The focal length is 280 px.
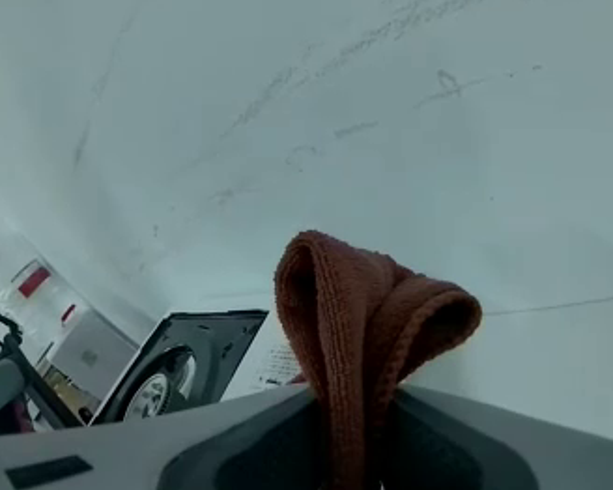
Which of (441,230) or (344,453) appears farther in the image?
(441,230)

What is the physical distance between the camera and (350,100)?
0.132 metres

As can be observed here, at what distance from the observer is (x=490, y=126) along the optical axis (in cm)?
10.8

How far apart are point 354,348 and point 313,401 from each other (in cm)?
2.2

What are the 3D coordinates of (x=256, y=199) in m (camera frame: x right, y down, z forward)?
(-0.037, -0.034, 0.212)

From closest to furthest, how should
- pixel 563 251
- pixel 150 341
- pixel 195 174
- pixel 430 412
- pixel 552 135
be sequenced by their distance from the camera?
1. pixel 430 412
2. pixel 552 135
3. pixel 563 251
4. pixel 195 174
5. pixel 150 341

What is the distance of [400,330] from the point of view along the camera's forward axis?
84mm

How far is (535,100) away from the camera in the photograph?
90mm

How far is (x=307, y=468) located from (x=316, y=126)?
0.157 metres

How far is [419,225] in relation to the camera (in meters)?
0.164

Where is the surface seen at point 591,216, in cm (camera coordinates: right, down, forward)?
(15.1, -1.6, 10.5)

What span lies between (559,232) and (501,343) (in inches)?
3.74

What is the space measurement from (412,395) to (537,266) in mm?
130

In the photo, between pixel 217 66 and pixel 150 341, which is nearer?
pixel 217 66

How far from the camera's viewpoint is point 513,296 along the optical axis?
0.545 ft

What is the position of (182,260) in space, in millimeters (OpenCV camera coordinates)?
(-155, 19, 346)

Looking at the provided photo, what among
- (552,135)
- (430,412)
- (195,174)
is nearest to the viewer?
(430,412)

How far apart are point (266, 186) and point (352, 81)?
0.315ft

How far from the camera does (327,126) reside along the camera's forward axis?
0.147 meters

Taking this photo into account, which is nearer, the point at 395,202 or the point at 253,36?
the point at 253,36

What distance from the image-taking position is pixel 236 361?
0.207 m

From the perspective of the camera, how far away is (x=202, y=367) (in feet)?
0.749

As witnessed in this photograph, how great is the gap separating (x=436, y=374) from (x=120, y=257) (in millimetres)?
503
